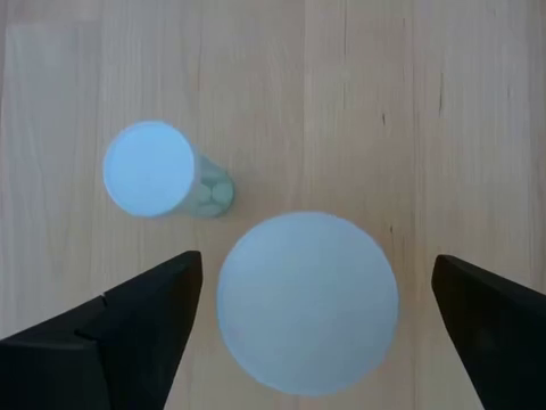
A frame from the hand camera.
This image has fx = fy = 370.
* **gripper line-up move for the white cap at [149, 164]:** left 5 centimeters, up 3 centimeters
